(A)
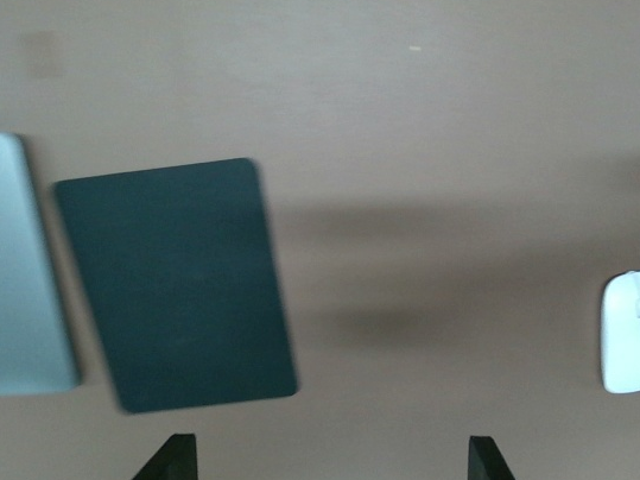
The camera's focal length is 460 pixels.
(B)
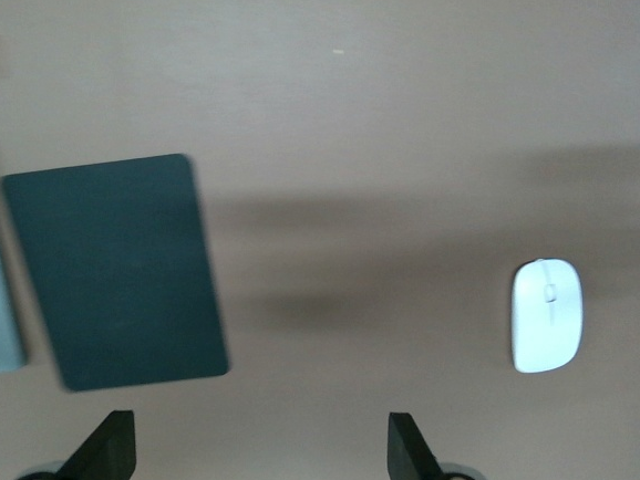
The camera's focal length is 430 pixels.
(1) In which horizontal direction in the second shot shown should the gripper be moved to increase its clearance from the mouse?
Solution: left
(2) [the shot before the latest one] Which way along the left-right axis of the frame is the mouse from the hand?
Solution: right
